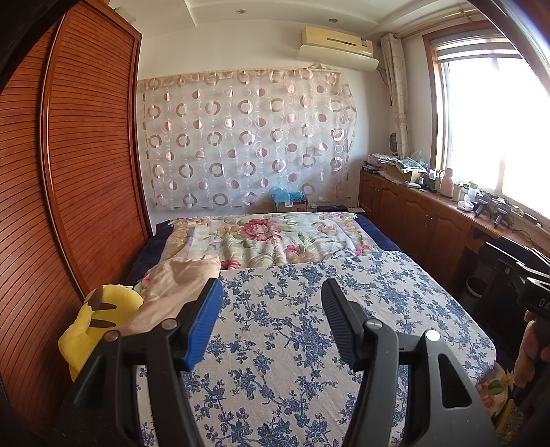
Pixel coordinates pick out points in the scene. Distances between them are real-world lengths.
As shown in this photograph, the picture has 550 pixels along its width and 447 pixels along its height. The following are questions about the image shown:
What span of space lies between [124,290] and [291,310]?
51.1 centimetres

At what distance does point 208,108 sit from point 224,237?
4.488ft

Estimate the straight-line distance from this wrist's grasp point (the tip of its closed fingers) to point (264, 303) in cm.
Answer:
31.0

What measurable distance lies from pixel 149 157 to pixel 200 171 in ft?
1.938

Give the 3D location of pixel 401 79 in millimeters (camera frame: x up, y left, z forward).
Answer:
(1553, -1333, 1483)

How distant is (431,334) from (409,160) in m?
2.207

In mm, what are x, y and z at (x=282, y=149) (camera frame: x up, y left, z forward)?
(805, -88, 2045)

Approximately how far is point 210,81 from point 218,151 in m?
0.751

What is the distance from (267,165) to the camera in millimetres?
2093

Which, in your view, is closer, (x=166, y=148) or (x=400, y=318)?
(x=400, y=318)

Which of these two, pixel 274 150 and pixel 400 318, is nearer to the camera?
pixel 400 318

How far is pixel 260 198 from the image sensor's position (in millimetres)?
2217

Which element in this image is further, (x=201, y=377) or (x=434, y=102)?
(x=434, y=102)

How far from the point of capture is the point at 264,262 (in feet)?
3.292

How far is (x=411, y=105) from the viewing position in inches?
62.45

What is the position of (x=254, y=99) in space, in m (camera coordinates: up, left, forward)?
(1.264, 0.181, 1.791)

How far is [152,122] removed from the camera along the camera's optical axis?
1.702 metres

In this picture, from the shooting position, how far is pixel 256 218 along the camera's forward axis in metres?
1.487

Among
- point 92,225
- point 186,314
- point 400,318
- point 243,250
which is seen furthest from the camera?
point 243,250

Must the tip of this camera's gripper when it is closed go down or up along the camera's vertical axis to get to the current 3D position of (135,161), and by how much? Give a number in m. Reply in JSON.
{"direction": "up", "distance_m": 0.442}

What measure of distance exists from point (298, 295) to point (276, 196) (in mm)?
1749

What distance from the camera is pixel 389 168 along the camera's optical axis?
5.763 feet

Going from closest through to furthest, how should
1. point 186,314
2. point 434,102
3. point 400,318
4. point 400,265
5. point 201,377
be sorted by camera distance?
point 186,314
point 201,377
point 400,318
point 400,265
point 434,102

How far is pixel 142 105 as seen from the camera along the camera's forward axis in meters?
1.601

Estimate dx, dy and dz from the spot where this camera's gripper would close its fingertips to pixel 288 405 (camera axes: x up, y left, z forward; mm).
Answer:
(-210, -22, 85)

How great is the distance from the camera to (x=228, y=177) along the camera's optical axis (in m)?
2.076

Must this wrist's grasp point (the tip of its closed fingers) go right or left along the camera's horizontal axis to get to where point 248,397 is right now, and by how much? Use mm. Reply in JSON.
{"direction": "left", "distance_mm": 35}
